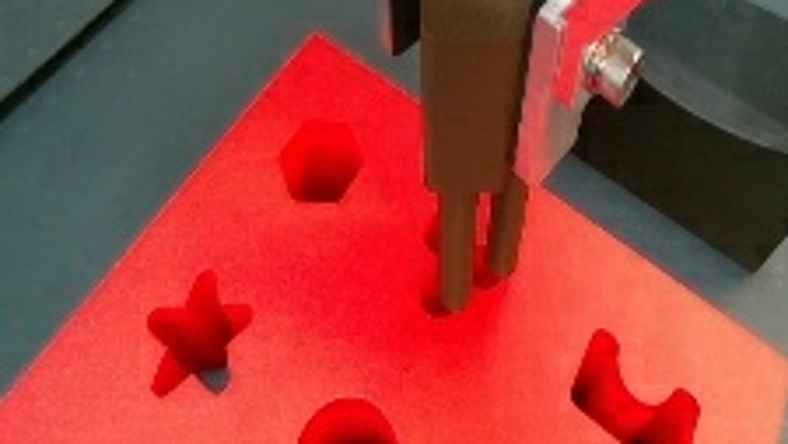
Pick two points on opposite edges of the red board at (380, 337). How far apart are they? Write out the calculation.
Real span ≈ 25.4 cm
Edges: (57, 337), (754, 337)
Apparent span = 754 - 57 = 697 px
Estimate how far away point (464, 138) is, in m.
0.130
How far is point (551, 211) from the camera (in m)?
0.224
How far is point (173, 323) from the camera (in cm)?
20.4
